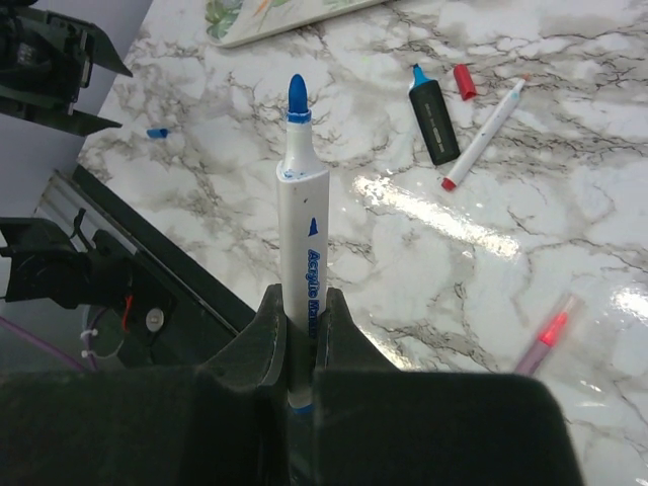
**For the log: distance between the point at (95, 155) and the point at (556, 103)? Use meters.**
Approximately 0.623 m.

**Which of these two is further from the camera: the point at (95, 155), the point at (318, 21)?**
The farther one is the point at (95, 155).

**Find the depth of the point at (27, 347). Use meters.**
The camera is 0.601 m from the point at (27, 347).

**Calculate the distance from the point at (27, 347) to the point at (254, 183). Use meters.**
Just about 0.466 m.

